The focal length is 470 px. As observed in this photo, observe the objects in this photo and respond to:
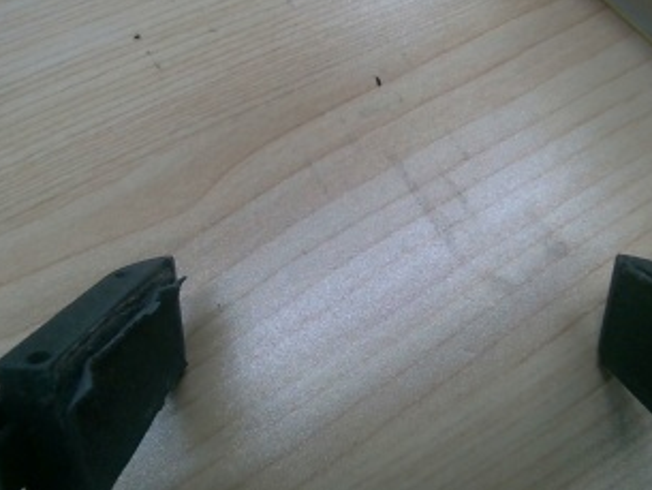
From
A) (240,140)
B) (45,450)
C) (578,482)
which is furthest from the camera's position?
(240,140)

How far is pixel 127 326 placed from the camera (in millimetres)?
70

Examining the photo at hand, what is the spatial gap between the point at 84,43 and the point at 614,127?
14.8 centimetres

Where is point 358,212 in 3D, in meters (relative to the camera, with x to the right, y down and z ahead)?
(0.008, -0.008, 0.112)

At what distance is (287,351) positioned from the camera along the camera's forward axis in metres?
0.101

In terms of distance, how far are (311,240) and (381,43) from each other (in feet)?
0.204

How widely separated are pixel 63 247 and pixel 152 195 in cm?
2.4

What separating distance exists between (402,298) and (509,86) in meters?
0.066

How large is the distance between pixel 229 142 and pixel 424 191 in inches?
2.02

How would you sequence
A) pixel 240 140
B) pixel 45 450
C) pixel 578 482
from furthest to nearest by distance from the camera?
1. pixel 240 140
2. pixel 578 482
3. pixel 45 450

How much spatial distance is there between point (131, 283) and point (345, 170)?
60 millimetres

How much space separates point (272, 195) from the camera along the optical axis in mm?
115

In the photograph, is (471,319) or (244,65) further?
(244,65)

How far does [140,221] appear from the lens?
11.4cm

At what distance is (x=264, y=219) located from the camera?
0.113 meters

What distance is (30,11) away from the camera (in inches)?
5.54

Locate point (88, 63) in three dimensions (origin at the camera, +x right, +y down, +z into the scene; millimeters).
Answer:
(-67, -51, 133)

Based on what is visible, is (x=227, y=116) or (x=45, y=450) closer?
(x=45, y=450)

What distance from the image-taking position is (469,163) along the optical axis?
0.115 metres

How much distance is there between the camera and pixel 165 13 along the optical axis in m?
0.138

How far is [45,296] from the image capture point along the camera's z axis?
10.9 cm

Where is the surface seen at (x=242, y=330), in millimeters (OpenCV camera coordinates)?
(-18, 19, 104)

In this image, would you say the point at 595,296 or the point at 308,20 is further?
the point at 308,20
